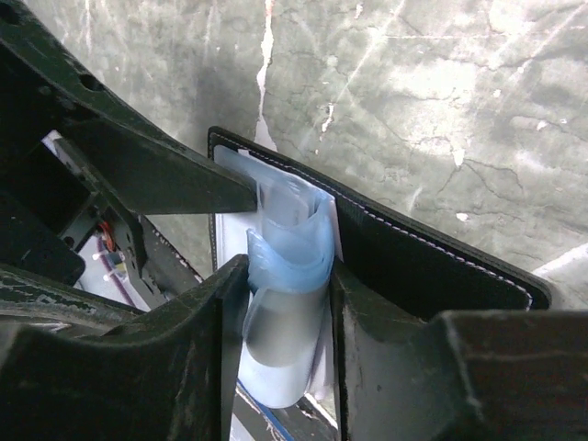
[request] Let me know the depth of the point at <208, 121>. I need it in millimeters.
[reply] 186 millimeters
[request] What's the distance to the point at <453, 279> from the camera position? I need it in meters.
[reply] 0.110 meters
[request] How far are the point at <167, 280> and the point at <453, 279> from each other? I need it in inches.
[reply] 10.6 inches
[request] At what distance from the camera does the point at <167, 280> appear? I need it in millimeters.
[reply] 320 millimeters
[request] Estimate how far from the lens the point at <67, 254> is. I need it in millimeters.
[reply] 157 millimeters
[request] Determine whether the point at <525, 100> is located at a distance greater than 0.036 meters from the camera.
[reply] Yes
